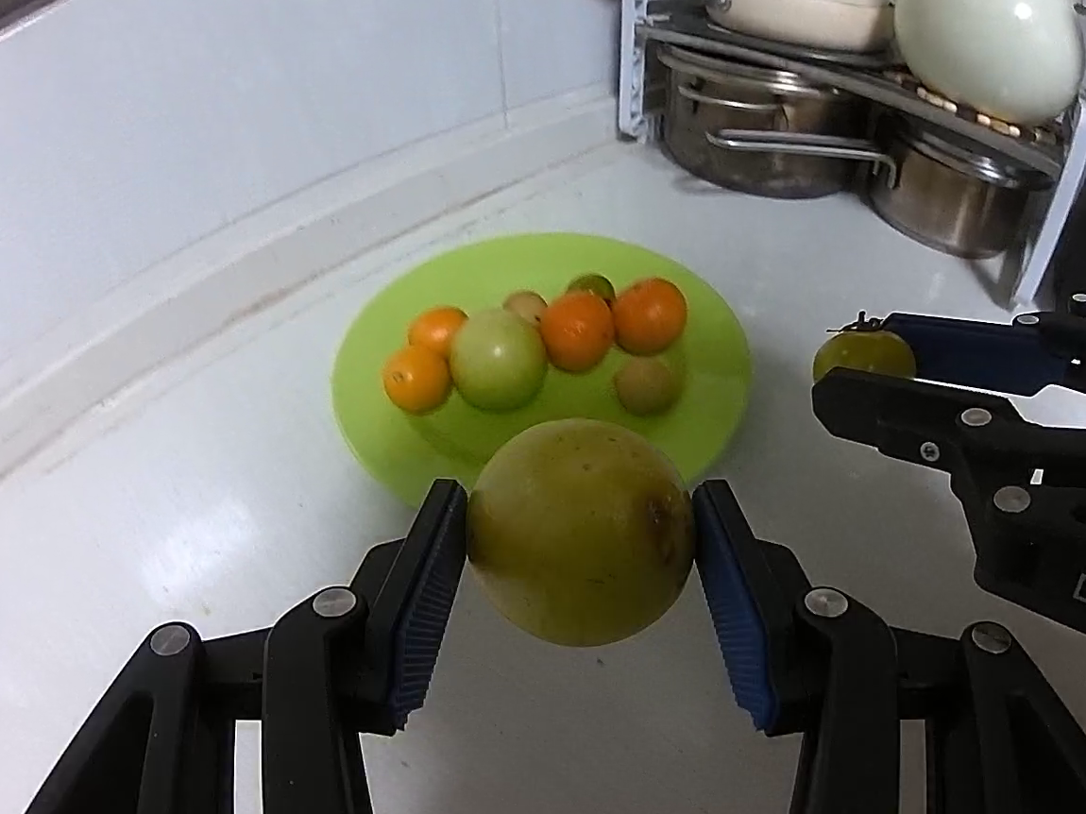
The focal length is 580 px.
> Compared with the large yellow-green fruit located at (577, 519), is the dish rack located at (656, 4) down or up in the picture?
Up.
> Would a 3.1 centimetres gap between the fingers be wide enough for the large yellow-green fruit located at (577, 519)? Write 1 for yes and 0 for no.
0
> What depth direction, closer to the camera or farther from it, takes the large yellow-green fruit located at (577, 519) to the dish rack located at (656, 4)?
Farther.
